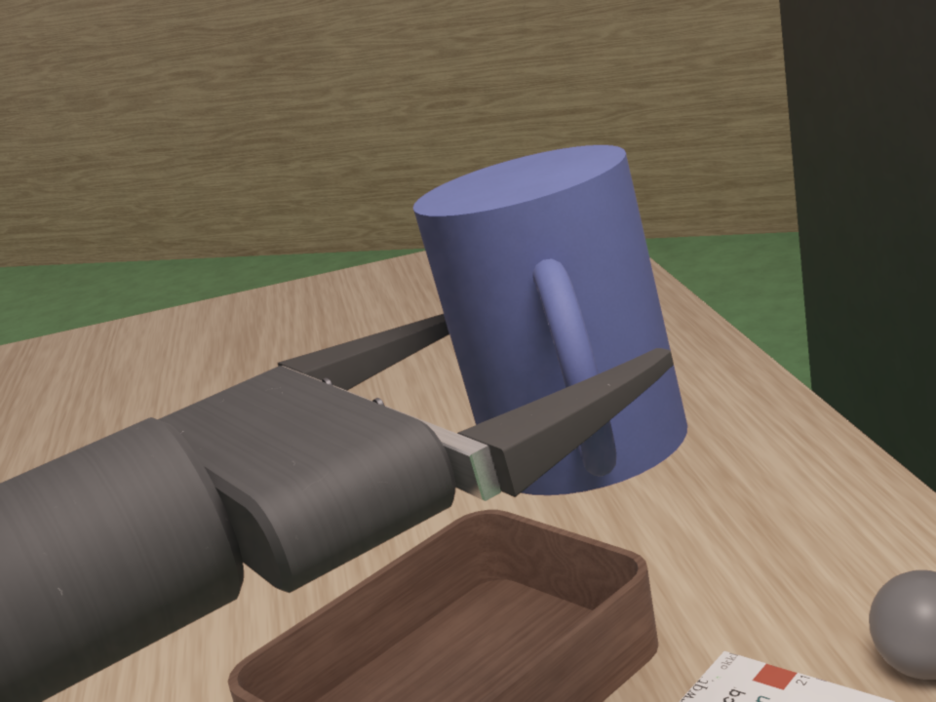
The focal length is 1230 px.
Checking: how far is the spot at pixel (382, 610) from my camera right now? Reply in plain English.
The depth is 75.5 cm.
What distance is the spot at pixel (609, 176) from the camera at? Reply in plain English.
37.4 cm or so.
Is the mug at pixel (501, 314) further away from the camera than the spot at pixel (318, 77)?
No.
